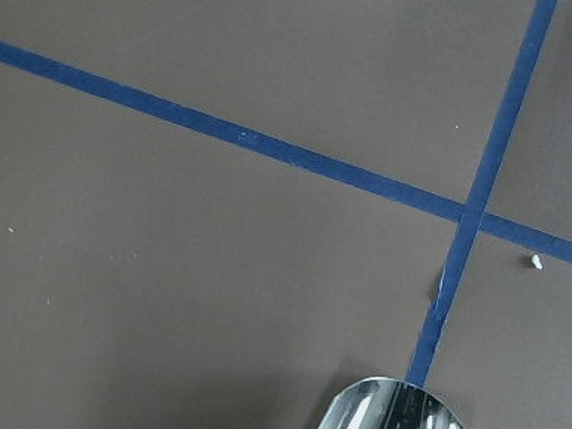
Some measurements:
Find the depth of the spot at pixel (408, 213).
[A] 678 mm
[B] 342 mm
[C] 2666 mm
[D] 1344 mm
[B] 342 mm
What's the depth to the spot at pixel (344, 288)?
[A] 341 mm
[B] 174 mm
[A] 341 mm
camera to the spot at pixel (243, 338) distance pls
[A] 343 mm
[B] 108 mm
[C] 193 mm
[A] 343 mm
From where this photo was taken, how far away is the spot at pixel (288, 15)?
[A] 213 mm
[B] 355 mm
[B] 355 mm
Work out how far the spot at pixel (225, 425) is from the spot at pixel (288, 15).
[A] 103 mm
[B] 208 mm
[B] 208 mm
